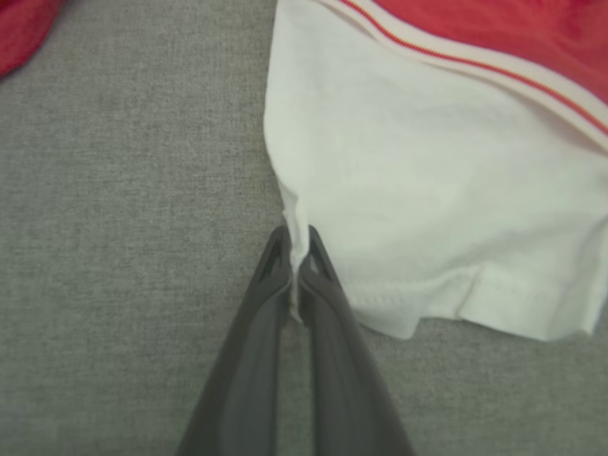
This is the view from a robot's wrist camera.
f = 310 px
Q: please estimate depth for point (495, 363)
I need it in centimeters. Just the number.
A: 10.2
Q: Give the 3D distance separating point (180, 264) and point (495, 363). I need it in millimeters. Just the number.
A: 105
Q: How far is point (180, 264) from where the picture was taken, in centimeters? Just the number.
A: 9.6
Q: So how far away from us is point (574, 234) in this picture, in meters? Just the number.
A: 0.109
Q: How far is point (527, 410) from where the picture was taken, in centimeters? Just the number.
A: 10.2
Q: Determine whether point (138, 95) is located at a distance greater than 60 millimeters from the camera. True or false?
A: true
